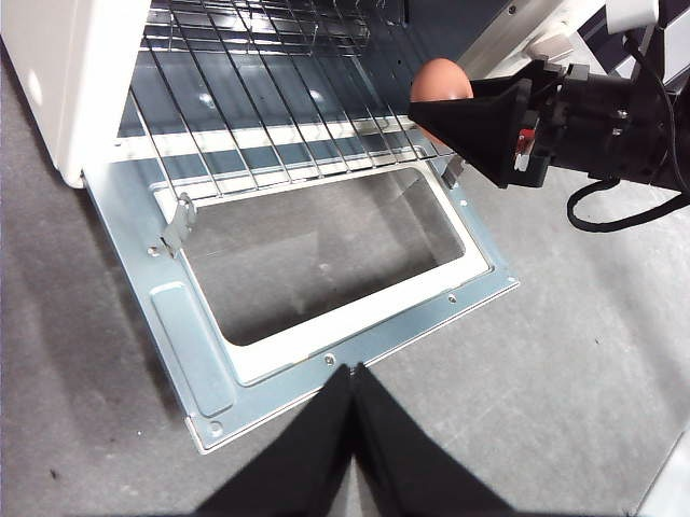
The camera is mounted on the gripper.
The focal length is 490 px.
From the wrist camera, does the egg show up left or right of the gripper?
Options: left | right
right

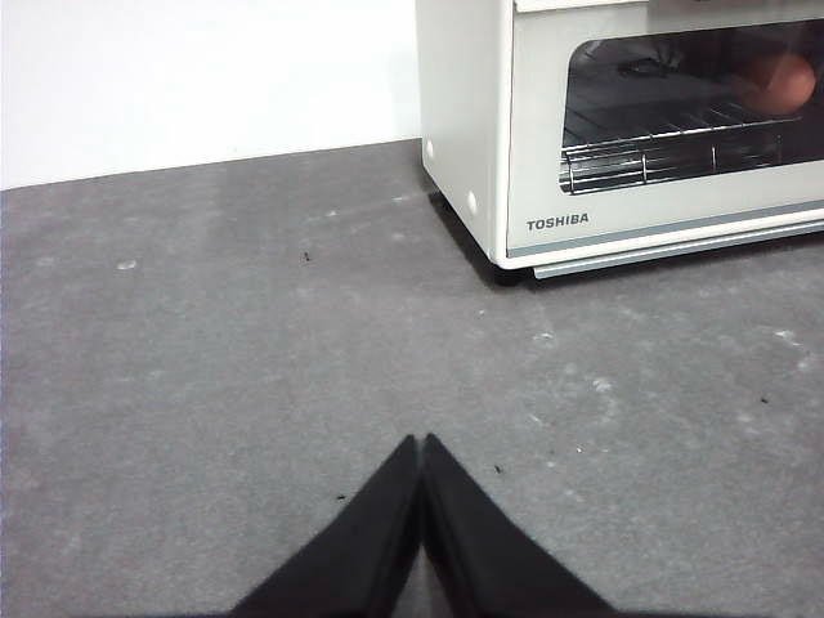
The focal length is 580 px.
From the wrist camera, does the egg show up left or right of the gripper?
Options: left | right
right

